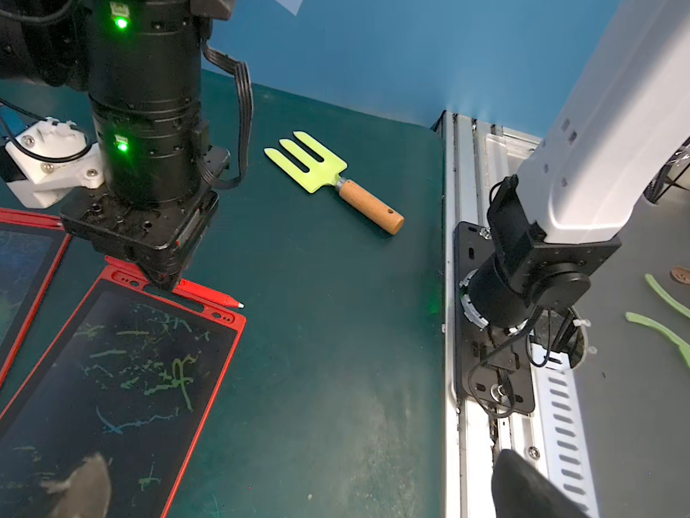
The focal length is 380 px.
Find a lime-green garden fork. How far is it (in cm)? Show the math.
Location: (324, 172)
Opposite edges: (279, 141), (397, 230)
Apparent span = √((397 - 279)² + (230 - 141)²) = 148 px
Actual span ≈ 18.1 cm
Depth = focal length · actual span / apparent span = 380 · 18.1 / 148 = 46.5 cm
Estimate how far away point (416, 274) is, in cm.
40.9
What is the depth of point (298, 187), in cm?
45.2
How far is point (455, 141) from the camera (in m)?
0.532
